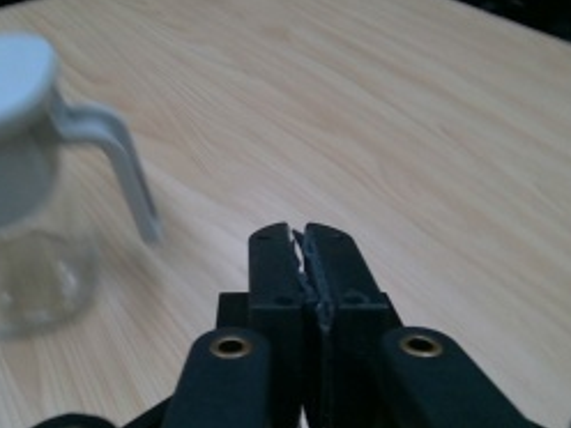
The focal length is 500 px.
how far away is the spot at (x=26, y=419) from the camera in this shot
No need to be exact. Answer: About 20 cm
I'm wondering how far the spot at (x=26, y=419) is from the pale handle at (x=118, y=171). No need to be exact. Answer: About 11 cm
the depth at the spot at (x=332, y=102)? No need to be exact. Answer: About 38 cm
